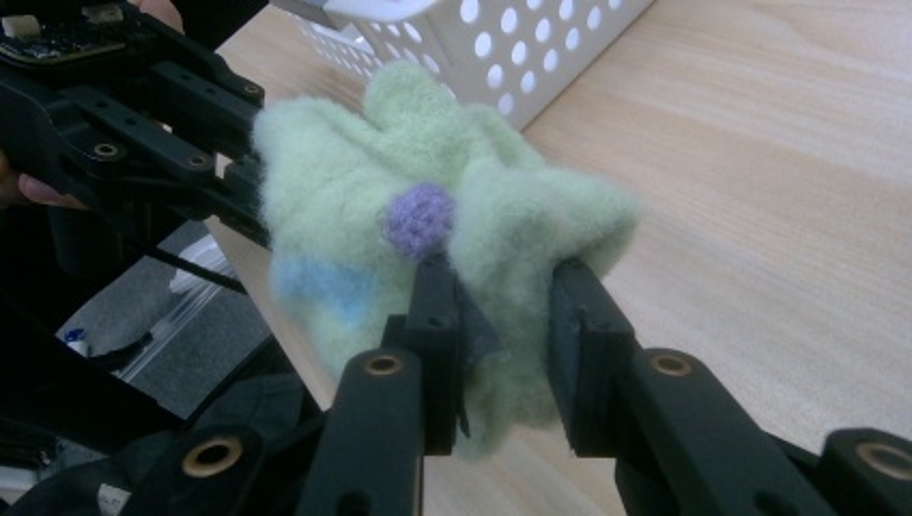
What's the grasp width for the purple pom-pom in metres?
Around 0.013 meters, I'd say.
How far apart, point to point, are the white perforated basket at (504,48) and the purple pom-pom at (420,211) in metres?
approx 0.126 meters
How far does the green fuzzy cloth lie from the point of view of this shot in metres?
Depth: 0.087 meters.
